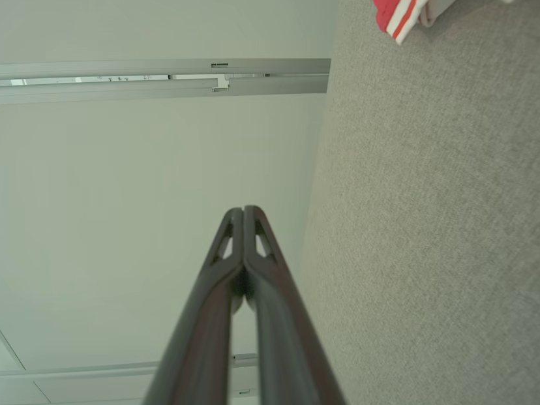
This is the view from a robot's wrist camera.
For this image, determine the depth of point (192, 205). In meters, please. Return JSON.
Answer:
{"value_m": 0.744}
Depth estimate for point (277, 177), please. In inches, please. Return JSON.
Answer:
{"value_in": 29.5}
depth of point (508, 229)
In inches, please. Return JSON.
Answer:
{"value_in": 6.0}
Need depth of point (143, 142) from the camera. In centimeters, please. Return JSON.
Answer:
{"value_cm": 64.7}
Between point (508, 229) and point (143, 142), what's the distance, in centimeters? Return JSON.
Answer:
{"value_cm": 63.4}
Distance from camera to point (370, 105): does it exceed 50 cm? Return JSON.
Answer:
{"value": false}
